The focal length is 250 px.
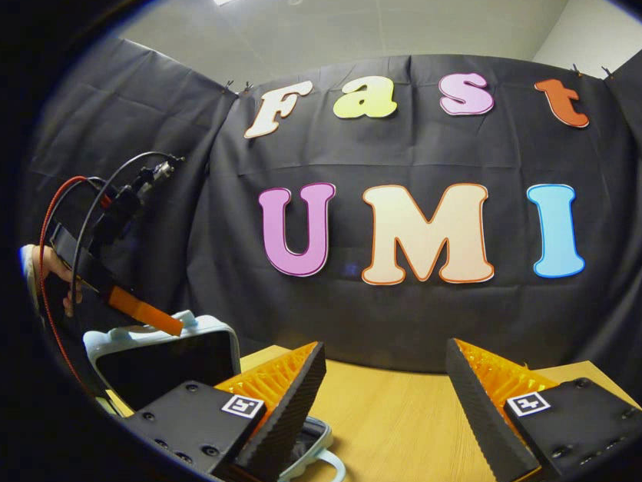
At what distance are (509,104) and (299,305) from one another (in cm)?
105.5

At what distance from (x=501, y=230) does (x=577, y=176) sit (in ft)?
1.127

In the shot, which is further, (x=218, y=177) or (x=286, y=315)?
(x=218, y=177)

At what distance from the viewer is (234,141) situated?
0.987m

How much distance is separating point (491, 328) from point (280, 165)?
2.992ft

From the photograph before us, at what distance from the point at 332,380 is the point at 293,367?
2.111 feet

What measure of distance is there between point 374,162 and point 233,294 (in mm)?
759

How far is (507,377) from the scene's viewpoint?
7.4cm

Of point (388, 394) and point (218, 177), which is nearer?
point (388, 394)

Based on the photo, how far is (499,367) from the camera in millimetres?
85

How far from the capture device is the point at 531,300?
0.465 m

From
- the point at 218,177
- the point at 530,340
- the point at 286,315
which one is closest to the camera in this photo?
the point at 530,340

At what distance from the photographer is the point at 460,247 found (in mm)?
584

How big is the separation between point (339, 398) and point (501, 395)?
2.022ft

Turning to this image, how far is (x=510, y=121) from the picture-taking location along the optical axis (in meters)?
0.525

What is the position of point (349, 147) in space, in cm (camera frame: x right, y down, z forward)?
(8.0, -34.5, 75.3)

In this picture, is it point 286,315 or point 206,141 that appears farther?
point 206,141

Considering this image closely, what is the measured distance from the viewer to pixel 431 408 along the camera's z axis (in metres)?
0.429

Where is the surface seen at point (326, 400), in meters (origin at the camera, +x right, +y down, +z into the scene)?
(-0.021, 0.474, 0.528)

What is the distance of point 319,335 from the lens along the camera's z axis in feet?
2.505

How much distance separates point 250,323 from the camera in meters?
0.898

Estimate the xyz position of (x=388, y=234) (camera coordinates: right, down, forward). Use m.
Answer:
(0.187, -0.022, 0.668)

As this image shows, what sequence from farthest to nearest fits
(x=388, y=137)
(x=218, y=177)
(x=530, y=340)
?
(x=218, y=177) > (x=388, y=137) > (x=530, y=340)
